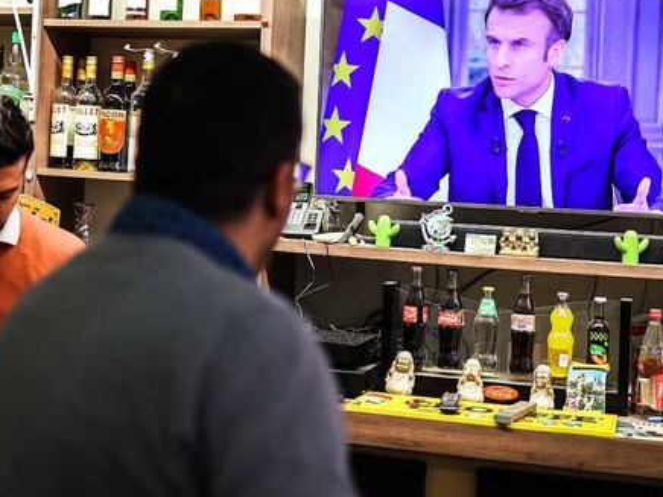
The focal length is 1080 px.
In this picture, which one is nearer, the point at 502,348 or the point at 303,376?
the point at 303,376

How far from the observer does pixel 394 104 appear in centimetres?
330

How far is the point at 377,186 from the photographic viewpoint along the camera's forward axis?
10.9 feet

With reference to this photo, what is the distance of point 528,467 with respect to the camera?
9.00 feet

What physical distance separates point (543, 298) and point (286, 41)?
44.5 inches

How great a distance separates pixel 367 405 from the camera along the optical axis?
288 centimetres

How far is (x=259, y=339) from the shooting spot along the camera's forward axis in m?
0.82

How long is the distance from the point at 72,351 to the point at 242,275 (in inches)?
6.2

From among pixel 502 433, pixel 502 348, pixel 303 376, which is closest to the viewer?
pixel 303 376

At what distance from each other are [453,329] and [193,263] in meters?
2.36

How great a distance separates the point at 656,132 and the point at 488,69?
51 centimetres

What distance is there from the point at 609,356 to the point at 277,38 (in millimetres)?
1352

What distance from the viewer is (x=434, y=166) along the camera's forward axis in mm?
3267

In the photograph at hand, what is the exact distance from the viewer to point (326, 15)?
10.9 ft

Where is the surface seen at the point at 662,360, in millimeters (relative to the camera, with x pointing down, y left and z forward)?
(313, -920, 3042)

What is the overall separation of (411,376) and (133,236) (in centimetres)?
224

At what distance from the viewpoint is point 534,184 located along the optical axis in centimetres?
318

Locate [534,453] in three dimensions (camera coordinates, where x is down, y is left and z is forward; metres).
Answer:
(0.51, -0.50, 2.70)

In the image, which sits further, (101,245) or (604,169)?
(604,169)

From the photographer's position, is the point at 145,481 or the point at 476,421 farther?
the point at 476,421

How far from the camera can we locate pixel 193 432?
0.81 meters

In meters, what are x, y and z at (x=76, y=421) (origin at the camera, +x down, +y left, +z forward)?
(0.14, 0.20, 0.84)

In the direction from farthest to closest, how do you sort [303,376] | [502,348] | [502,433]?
[502,348], [502,433], [303,376]
